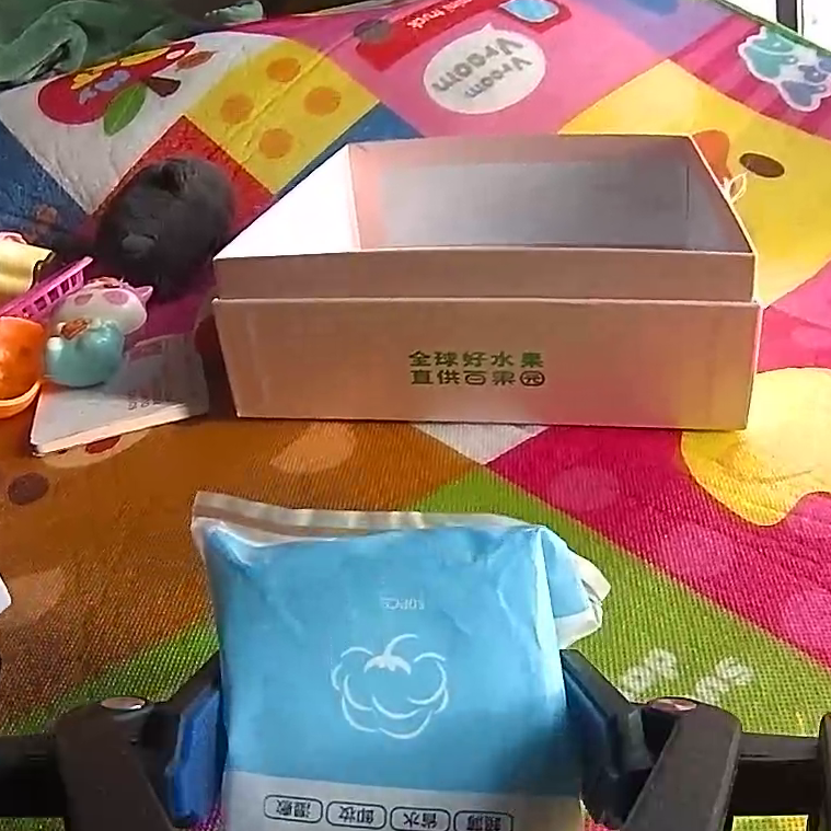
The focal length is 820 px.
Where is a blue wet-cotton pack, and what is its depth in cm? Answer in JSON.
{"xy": [385, 609], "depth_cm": 12.1}
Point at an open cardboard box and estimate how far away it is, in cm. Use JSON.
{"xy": [484, 368], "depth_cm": 29.0}
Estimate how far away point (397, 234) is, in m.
0.462
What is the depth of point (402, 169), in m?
0.444
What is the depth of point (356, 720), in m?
0.113
